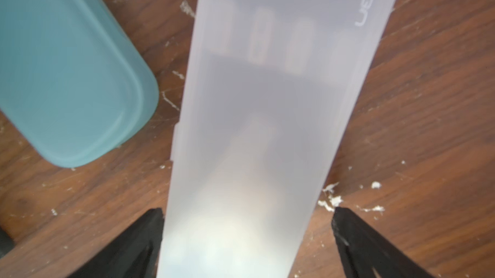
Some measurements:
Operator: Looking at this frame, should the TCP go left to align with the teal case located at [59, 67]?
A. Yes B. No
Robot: A. Yes
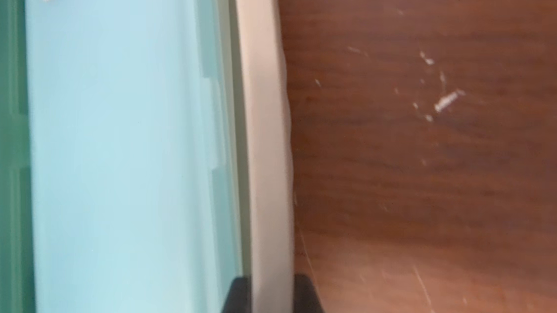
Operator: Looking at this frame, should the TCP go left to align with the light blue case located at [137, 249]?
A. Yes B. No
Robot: A. Yes
